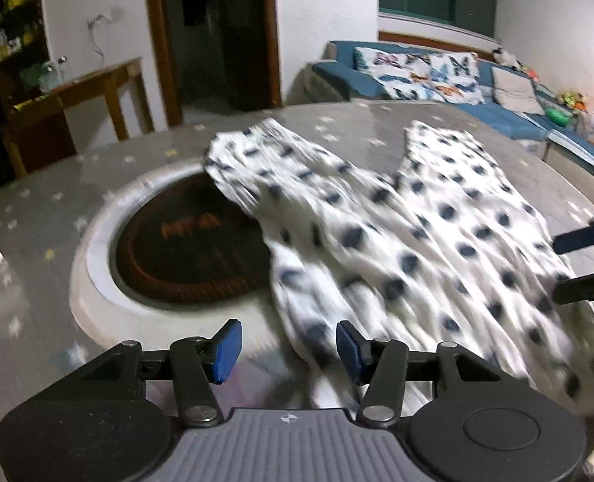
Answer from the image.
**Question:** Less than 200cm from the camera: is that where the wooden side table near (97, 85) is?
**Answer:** yep

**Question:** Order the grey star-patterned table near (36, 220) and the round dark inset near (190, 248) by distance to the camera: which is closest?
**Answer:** the round dark inset

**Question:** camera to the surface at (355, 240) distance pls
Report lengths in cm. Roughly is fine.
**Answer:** 23cm

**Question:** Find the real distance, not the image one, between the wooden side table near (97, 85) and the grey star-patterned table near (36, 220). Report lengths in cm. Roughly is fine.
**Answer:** 116cm

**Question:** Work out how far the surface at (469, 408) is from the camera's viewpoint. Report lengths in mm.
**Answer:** 54mm

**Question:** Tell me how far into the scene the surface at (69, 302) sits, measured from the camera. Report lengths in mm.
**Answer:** 220mm

